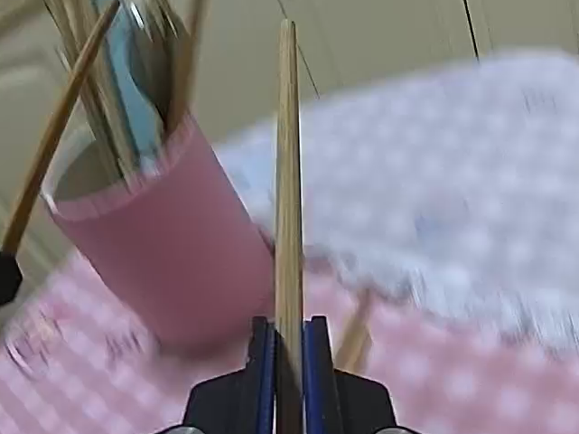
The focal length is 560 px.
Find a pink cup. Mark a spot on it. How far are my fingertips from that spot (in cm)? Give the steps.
Where the fingertips would meet: at (294, 348), depth ≈ 12.9 cm
Pink cup: at (172, 239), depth ≈ 23.9 cm
Forward = object depth − fingertip depth = 23.9 − 12.9 = 11.0 cm
Right of the fingertips ≈ -5.2 cm
Down from the fingertips ≈ -1.7 cm
Straight-line distance = √(forward² + right² + down²) = √(11.0² + (-5.2)² + (-1.7)²) = 12.3 cm
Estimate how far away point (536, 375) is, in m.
0.207
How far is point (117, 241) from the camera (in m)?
0.231
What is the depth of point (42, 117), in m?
1.106
